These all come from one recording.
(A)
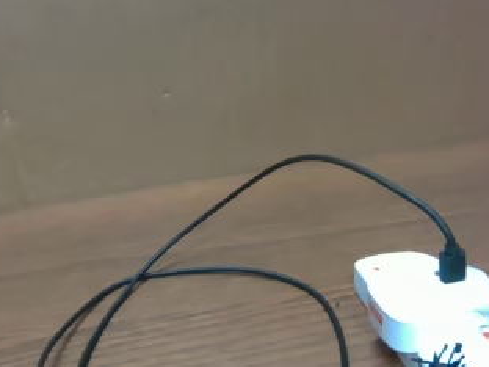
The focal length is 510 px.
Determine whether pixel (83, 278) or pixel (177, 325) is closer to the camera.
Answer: pixel (177, 325)
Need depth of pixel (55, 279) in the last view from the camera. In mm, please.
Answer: 482 mm
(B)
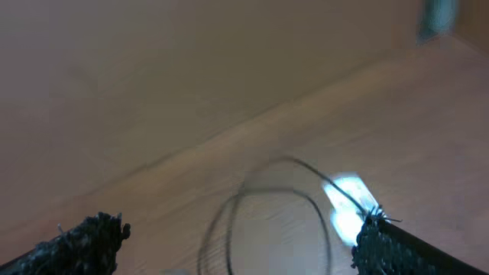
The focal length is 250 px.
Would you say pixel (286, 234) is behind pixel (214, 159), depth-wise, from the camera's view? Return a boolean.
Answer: false
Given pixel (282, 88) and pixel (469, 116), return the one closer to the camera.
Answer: pixel (469, 116)
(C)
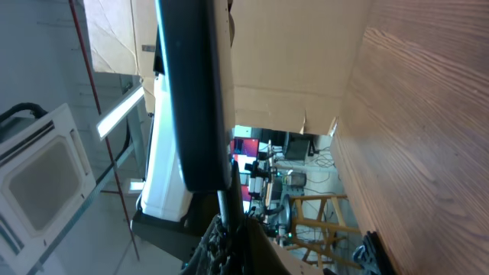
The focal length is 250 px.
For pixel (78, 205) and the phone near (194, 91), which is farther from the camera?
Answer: pixel (78, 205)
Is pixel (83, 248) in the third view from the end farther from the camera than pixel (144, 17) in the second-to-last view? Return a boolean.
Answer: true
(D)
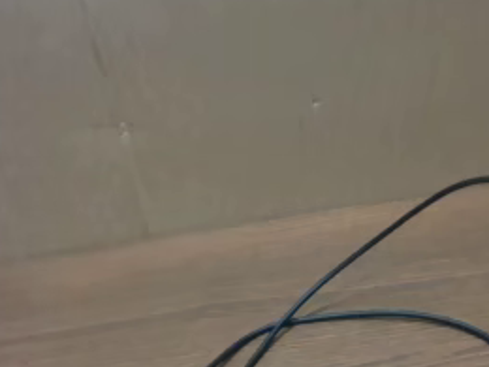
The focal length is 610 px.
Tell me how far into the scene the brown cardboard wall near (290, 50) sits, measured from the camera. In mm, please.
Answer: 582 mm
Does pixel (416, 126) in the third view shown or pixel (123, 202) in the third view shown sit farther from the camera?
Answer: pixel (123, 202) in the third view shown
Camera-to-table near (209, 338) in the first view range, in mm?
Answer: 383 mm
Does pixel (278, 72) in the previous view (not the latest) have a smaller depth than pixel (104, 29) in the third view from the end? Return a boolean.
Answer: false
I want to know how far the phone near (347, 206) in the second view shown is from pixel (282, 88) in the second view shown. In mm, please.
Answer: 306 mm
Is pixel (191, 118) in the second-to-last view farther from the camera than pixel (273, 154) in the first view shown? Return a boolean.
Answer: false
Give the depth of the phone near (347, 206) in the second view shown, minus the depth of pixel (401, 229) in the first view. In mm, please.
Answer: -82 mm
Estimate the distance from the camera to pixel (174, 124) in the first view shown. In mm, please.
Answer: 604 mm
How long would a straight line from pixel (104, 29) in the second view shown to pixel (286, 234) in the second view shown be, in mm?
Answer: 477 mm
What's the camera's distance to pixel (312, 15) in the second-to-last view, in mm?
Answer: 686 mm
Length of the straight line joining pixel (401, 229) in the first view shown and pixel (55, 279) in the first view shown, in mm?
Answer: 334 mm
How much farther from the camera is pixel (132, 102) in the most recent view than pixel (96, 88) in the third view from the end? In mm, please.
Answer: 124 mm
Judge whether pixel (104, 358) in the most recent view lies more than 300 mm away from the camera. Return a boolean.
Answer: true
